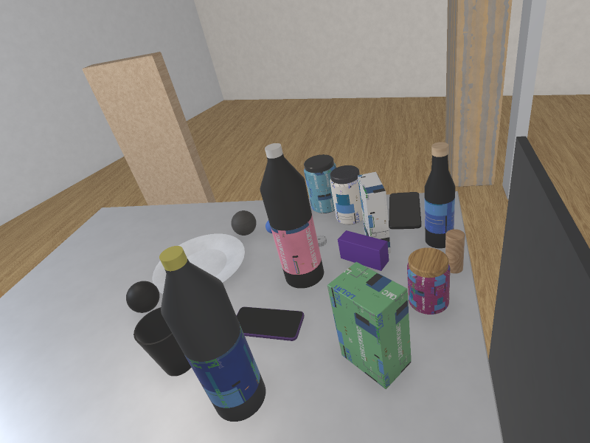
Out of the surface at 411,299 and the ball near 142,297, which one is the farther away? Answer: the ball near 142,297
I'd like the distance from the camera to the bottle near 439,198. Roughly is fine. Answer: ~78cm
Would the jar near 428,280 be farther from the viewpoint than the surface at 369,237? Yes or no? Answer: no
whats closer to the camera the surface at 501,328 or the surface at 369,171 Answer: the surface at 501,328
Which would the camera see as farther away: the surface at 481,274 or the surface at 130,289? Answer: the surface at 481,274
